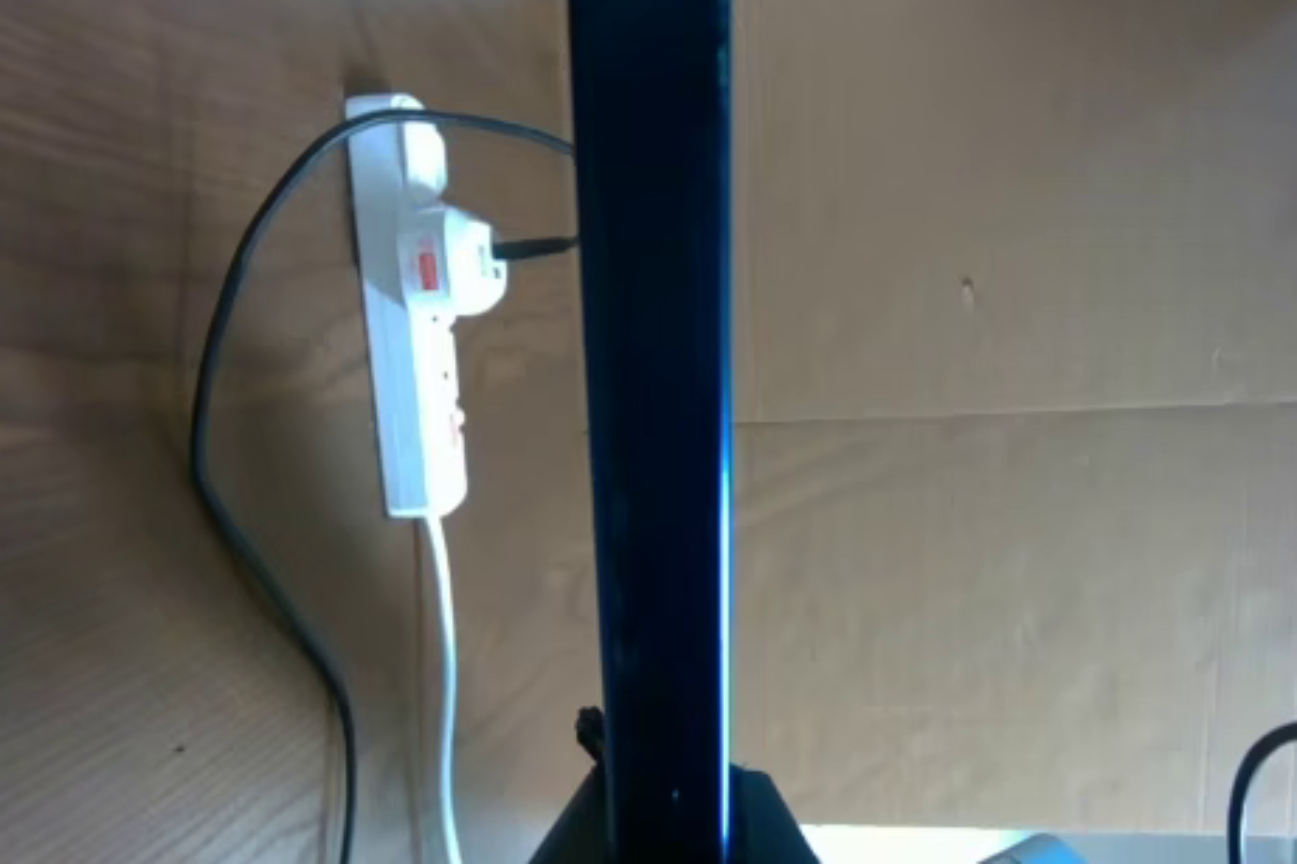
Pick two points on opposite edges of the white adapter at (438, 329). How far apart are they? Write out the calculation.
Physical size: about 19.3 cm
Opposite edges: (417, 124), (457, 504)
Size in the image = sqrt((457 - 417)^2 + (504 - 124)^2) = 382 px
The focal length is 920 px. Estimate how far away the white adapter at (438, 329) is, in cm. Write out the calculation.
Depth = focal length * physical size / size in the image = 920 * 19.3 / 382 = 46.5 cm
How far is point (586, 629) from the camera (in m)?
0.913
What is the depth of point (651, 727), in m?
0.068
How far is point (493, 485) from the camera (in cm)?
63.9
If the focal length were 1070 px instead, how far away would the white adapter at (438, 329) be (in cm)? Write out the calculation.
Depth = focal length * physical size / size in the image = 1070 * 19.3 / 382 = 54.1 cm
